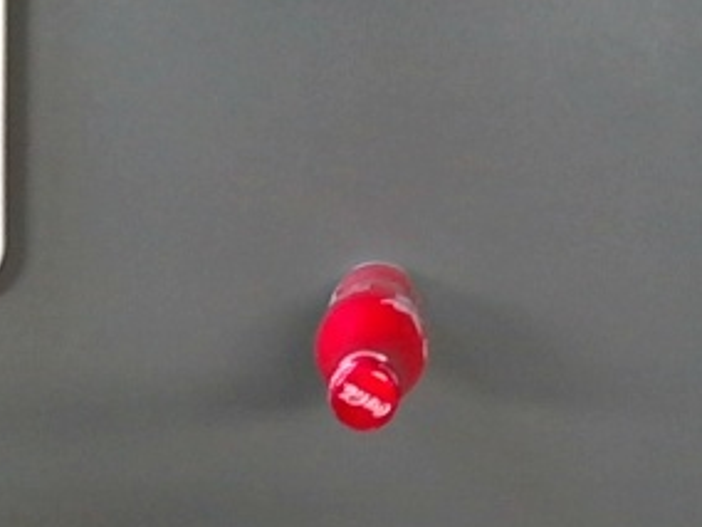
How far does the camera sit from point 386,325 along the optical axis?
40.1 cm

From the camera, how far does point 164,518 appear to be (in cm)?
56.8

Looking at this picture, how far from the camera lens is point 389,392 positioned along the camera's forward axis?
36.1cm

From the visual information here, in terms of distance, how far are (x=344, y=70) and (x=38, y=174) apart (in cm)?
18.0

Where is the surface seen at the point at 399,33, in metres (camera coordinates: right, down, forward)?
(0.027, -0.124, 0.524)

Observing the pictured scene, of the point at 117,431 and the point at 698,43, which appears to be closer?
the point at 698,43

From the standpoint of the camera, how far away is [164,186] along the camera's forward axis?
21.30 inches

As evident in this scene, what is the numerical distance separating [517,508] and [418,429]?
7.7 centimetres

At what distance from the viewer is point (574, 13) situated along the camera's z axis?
518mm

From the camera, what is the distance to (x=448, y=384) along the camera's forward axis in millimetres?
548

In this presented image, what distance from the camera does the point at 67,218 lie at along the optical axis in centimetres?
54.6

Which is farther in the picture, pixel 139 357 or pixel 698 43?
pixel 139 357

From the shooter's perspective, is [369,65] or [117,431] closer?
[369,65]

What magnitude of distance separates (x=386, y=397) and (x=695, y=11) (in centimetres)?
29.9

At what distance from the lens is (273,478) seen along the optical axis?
1.841 feet

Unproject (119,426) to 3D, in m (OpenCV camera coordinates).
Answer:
(-0.134, 0.096, 0.561)

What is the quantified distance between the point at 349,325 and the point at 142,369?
198 millimetres

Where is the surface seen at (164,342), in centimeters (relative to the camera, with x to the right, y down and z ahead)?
(-10.6, 4.6, 55.3)

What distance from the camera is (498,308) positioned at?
541 mm

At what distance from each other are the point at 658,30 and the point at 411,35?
13.5 cm

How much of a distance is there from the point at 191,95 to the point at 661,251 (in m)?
0.276
